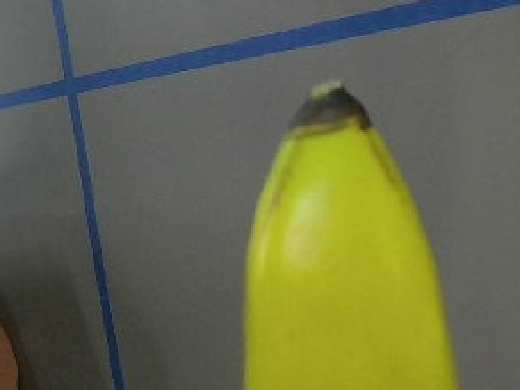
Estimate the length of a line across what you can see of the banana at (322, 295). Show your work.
Physical span ≈ 3.4 cm
Edge pixels: (246, 295), (440, 295)
Span in pixels = 440 - 246 = 194 px
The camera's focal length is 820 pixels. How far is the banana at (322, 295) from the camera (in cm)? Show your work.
Distance = focal length × physical span / span in pixels = 820 × 3.4 / 194 = 14.4 cm
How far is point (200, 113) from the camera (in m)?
0.45
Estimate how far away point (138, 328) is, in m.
0.51
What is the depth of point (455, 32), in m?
0.35
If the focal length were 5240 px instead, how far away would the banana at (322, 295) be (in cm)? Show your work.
Distance = focal length × physical span / span in pixels = 5240 × 3.4 / 194 = 91.8 cm
